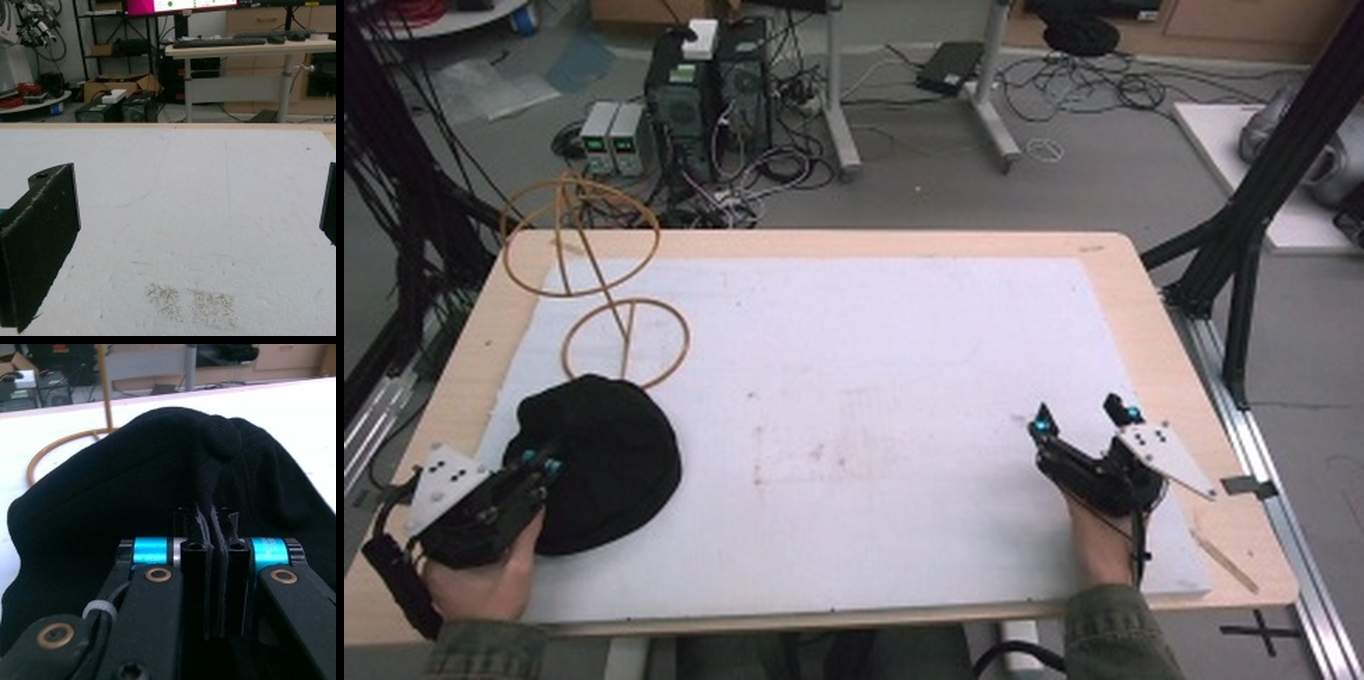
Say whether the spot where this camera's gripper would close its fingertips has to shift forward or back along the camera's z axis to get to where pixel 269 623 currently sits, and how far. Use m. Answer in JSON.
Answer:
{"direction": "back", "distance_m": 0.046}

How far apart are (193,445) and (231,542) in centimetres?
5.0

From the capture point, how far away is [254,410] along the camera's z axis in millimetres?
428

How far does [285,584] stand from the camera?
68 millimetres

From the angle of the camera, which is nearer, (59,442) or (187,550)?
(187,550)

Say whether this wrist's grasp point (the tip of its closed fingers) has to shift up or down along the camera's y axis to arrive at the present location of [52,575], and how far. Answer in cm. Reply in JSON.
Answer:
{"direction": "down", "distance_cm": 2.4}

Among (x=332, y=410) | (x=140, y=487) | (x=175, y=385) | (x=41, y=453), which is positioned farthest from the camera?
(x=175, y=385)

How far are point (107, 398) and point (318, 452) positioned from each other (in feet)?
0.748

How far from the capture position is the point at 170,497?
127mm

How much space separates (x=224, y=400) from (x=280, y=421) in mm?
103

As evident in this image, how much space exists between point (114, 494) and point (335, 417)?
15.69 inches

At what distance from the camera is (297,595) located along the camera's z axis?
6.4 centimetres

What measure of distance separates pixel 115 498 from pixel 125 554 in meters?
0.047

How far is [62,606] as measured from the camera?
0.139m

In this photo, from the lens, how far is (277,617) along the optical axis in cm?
6.2

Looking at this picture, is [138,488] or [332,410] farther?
[332,410]

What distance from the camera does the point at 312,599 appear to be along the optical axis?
0.063 m

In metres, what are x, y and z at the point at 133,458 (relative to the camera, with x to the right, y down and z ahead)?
(-0.014, -0.022, 0.126)

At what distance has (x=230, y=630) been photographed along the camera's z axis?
0.089 meters

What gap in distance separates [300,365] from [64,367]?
2127mm

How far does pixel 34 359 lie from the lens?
240.8cm

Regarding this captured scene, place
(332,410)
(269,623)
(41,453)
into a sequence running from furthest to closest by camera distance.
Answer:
1. (332,410)
2. (41,453)
3. (269,623)

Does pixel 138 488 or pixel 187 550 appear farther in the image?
pixel 138 488

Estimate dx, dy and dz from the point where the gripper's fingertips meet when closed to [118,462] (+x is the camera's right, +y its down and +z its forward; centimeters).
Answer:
(-3.2, -2.8, 1.5)

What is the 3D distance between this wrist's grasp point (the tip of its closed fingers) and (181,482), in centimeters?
2.4

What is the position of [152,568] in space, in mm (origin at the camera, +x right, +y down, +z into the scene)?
(-4, 14, 75)

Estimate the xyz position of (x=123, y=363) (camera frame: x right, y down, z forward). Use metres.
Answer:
(-0.251, -0.849, 1.729)
